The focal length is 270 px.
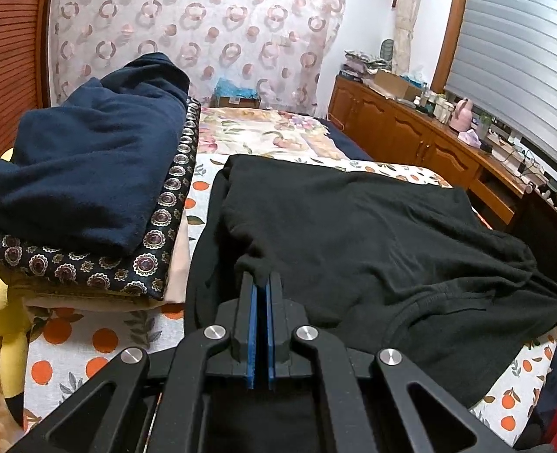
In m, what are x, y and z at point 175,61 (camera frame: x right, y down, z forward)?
(-0.722, -1.172, 1.550)

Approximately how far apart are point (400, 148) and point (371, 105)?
0.443 m

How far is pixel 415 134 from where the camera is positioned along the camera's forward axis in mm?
1435

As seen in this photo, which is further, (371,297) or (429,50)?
(429,50)

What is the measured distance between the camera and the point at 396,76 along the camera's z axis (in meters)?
1.560

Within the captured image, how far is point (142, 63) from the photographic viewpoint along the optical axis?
0.239m

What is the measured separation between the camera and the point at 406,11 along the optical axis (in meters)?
1.462

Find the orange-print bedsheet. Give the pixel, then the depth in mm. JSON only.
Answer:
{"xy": [103, 335], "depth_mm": 151}

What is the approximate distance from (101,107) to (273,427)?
283mm

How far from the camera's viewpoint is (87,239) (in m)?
0.127

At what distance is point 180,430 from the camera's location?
42 mm

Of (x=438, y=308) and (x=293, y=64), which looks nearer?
(x=438, y=308)

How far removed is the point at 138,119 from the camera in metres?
0.179

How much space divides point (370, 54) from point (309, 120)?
1.272 meters

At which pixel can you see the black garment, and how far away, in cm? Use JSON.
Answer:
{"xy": [378, 236], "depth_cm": 26.2}

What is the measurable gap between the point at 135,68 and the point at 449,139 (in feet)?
4.961

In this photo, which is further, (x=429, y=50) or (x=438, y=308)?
(x=429, y=50)

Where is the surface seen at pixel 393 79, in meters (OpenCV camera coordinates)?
(0.830, -1.021, 1.573)

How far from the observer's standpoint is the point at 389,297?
0.211 m
